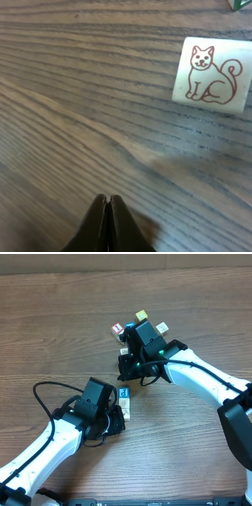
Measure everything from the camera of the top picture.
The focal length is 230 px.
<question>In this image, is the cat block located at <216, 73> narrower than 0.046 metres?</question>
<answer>Yes</answer>
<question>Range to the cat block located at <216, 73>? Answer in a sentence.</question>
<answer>Looking through the camera, the cat block located at <216, 73> is about 9.6 centimetres away.</answer>
